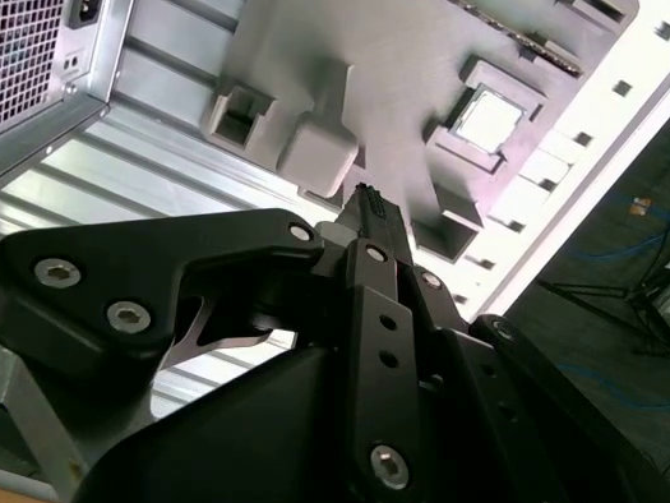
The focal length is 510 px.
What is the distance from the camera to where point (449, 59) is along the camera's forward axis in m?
0.327

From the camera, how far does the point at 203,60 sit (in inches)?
13.33

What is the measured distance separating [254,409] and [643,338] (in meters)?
1.762

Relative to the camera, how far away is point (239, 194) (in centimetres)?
39.1

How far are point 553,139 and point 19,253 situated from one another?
0.358 metres

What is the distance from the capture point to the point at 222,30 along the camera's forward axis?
1.076ft

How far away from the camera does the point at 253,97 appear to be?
0.334 metres

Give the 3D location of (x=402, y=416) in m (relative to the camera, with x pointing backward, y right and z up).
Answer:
(-0.077, 0.010, -0.025)

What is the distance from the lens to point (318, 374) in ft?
0.280

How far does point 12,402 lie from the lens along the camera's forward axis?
8.0 centimetres

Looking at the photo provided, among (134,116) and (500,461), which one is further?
(134,116)

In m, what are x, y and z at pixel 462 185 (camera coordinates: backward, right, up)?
(-0.375, 0.095, 0.049)

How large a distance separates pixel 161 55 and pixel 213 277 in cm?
29.0

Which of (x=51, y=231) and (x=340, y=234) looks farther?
(x=340, y=234)

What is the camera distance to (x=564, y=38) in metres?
0.318

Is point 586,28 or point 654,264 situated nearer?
point 586,28

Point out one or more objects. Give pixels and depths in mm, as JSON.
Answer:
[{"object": "tray", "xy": [347, 26], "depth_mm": 319}, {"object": "cpu", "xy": [486, 121], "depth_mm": 335}]

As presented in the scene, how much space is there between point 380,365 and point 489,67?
0.926 feet
